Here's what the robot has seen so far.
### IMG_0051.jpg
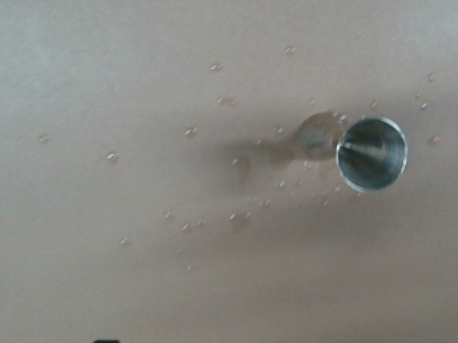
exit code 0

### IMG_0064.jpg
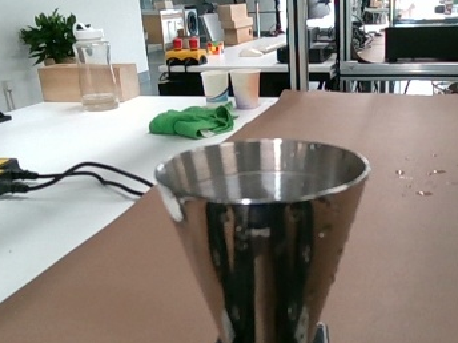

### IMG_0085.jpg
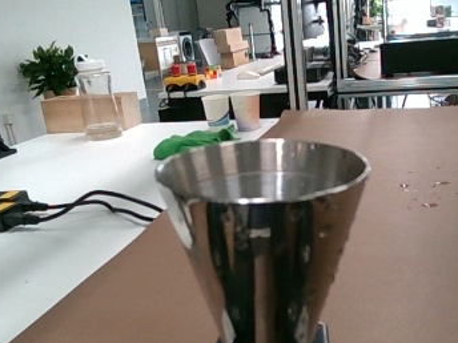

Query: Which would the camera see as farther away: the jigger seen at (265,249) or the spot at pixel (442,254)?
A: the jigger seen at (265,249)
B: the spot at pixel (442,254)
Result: B: the spot at pixel (442,254)
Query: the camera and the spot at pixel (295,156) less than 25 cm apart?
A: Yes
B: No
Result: A: Yes
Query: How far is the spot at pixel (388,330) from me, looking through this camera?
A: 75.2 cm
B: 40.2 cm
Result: B: 40.2 cm
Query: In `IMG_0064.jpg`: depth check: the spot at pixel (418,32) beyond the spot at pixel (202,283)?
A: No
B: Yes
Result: B: Yes
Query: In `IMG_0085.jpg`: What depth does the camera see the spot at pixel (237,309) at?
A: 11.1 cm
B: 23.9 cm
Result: A: 11.1 cm
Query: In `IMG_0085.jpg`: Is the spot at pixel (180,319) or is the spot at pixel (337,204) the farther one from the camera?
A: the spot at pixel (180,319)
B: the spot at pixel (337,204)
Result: A: the spot at pixel (180,319)
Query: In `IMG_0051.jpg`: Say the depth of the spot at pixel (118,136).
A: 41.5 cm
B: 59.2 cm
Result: A: 41.5 cm
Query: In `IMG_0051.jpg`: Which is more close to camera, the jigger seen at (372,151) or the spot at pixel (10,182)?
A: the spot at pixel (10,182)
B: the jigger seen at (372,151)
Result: B: the jigger seen at (372,151)
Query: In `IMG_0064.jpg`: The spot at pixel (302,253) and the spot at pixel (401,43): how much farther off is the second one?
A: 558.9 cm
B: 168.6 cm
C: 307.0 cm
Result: B: 168.6 cm
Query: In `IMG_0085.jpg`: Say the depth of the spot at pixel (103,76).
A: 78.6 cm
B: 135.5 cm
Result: B: 135.5 cm
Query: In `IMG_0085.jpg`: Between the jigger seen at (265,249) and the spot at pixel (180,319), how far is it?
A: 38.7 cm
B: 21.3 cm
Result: A: 38.7 cm
